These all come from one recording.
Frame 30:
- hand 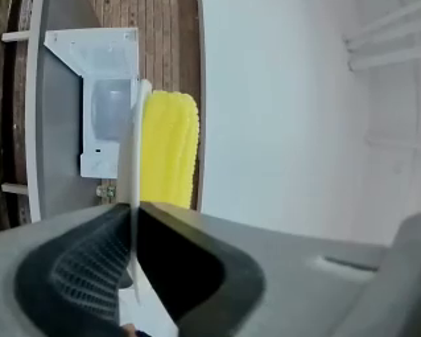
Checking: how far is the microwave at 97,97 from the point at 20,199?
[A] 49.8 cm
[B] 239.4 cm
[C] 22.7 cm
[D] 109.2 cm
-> D
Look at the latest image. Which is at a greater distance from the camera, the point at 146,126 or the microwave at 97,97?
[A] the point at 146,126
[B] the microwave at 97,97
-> B
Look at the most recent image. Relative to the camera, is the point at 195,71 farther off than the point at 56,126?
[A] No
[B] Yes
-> B
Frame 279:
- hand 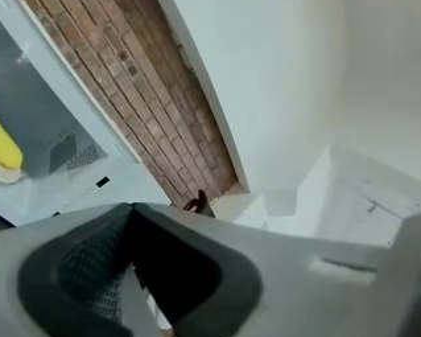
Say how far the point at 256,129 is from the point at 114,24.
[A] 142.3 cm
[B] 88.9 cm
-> B
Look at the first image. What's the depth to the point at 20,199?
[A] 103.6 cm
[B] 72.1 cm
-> A
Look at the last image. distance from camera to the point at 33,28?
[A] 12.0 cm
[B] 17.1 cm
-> A
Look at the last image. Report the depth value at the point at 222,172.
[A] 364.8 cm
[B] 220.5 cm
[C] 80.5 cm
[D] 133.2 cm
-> D
